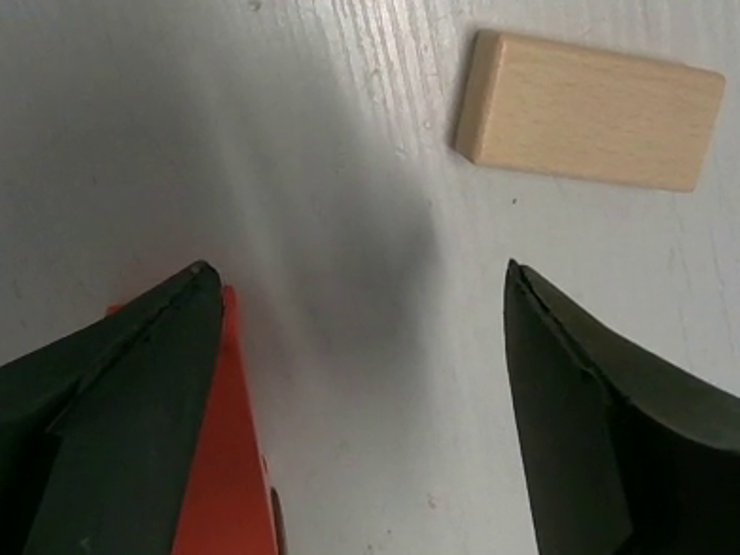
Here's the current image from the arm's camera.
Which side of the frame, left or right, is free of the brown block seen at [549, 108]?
Left.

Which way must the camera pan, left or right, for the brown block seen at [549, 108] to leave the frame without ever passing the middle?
Left.

